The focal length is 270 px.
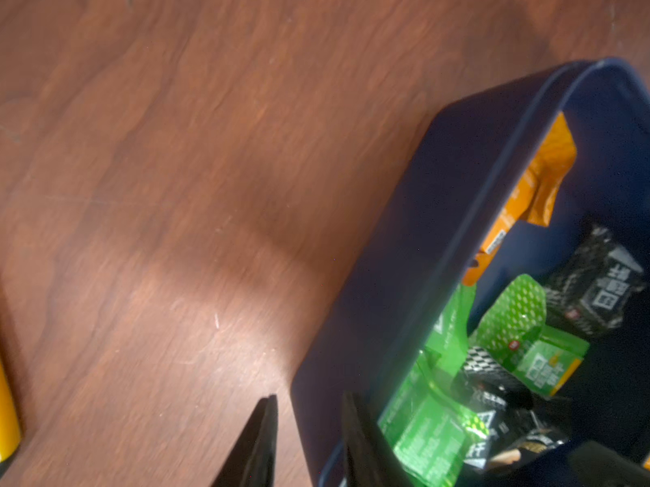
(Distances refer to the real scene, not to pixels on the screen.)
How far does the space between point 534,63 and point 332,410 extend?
19.2 centimetres

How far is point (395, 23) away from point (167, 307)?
157 mm

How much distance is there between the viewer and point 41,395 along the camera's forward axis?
112 millimetres

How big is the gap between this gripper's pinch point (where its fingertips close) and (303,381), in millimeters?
45

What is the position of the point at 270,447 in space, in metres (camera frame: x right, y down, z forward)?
(-0.016, 0.056, 0.079)

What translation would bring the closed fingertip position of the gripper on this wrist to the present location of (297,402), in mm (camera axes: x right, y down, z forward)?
(-10, 22, 39)

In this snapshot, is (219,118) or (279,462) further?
(279,462)

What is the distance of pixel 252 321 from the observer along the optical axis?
0.133 m

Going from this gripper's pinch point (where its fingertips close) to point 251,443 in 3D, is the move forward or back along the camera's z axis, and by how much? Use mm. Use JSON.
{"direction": "back", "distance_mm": 26}

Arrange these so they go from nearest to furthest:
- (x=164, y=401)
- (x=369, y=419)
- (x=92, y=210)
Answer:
1. (x=369, y=419)
2. (x=92, y=210)
3. (x=164, y=401)

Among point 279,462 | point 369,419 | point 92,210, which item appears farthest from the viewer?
point 279,462

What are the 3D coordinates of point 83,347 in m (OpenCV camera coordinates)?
(-0.105, 0.042, 0.113)

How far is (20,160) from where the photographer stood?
94mm

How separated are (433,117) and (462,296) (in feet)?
0.289

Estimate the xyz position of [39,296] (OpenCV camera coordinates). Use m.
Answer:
(-0.116, 0.020, 0.104)

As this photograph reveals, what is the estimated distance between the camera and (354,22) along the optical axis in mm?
120

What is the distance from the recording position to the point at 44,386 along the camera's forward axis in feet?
0.367

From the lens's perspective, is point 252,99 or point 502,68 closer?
point 252,99

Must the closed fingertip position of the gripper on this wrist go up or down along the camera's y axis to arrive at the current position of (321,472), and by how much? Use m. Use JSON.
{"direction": "down", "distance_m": 0.026}

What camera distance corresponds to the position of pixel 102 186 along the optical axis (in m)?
0.104

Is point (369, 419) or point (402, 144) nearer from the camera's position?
point (369, 419)

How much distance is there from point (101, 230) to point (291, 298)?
8.5 centimetres

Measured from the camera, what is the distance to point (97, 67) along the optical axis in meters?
0.096

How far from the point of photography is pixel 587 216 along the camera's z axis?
17.8 cm

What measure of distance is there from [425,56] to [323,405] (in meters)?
0.156

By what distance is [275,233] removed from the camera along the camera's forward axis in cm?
12.8

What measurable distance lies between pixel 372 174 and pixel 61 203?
13.1 centimetres
